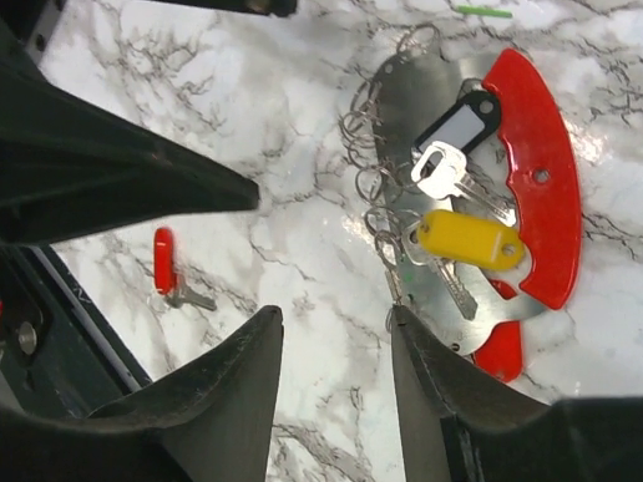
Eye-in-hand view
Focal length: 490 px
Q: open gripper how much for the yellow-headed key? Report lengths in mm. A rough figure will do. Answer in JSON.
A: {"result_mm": 21}
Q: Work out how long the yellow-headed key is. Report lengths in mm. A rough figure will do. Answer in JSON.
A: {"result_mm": 49}
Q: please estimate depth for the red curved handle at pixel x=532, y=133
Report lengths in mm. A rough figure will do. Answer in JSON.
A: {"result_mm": 215}
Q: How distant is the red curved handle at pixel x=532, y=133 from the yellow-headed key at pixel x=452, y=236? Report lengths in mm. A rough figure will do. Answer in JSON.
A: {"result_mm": 57}
